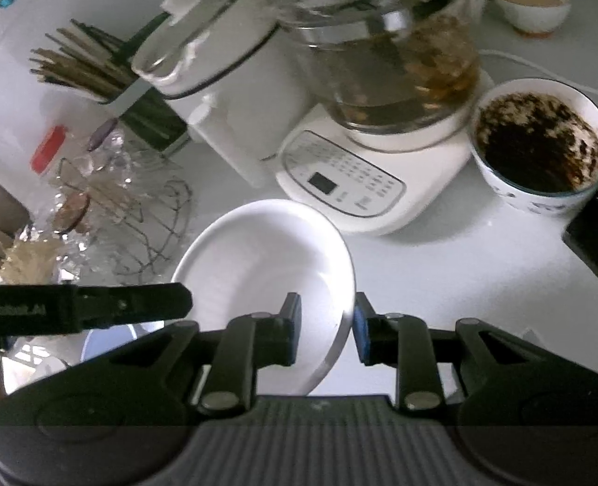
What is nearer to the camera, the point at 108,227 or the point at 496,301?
the point at 496,301

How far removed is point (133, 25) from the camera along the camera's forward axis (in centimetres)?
41.8

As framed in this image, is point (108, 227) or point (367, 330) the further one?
point (108, 227)

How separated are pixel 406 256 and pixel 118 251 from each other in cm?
31.9

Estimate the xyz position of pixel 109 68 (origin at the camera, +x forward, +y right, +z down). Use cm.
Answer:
(40.1, -28.4, -24.7)

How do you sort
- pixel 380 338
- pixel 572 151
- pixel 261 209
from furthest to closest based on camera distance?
1. pixel 572 151
2. pixel 261 209
3. pixel 380 338

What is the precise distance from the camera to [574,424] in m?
0.039

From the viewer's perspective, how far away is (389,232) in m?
0.266

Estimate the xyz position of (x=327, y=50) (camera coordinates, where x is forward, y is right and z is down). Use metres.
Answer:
(0.210, 0.018, -0.132)

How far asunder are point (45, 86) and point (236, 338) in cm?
59.4

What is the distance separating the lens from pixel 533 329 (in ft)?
0.676

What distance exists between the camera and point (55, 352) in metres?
0.457

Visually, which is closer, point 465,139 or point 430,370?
point 430,370

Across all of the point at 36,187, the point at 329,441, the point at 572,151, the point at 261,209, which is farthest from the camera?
the point at 36,187

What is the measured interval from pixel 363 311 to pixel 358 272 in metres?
0.183

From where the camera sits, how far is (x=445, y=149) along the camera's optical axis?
264 mm

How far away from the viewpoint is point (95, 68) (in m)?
0.388

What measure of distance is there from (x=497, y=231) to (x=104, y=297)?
27.5 cm

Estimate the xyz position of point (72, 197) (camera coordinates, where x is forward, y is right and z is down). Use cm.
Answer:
(33.3, -26.2, -4.7)

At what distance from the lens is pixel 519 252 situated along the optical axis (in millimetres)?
234

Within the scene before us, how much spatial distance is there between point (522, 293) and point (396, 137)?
0.534 ft

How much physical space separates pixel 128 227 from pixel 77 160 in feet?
0.425

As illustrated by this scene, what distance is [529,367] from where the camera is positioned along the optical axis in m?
0.060
